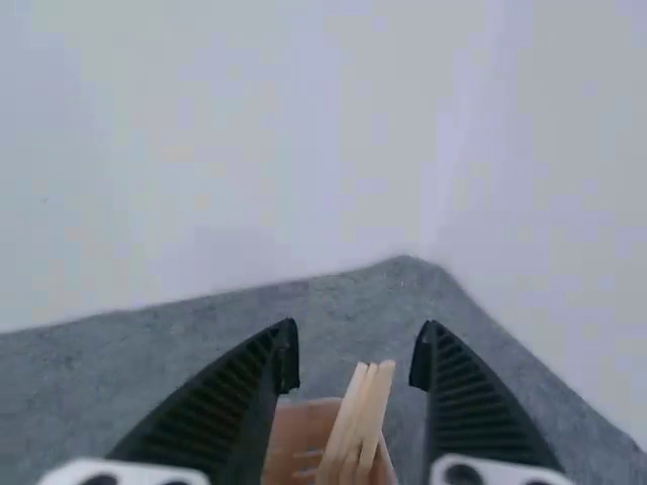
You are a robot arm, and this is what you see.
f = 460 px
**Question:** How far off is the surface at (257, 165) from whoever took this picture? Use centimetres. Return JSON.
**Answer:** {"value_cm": 46.3}

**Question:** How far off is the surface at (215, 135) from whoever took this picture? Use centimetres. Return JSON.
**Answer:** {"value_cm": 42.8}

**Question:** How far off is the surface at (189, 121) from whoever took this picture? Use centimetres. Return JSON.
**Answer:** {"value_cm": 41.1}

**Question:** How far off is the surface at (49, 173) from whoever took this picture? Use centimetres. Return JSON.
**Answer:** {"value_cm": 39.2}

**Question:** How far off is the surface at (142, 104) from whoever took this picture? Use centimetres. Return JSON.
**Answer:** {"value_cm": 38.6}

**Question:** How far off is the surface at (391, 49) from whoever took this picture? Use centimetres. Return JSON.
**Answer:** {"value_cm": 43.6}

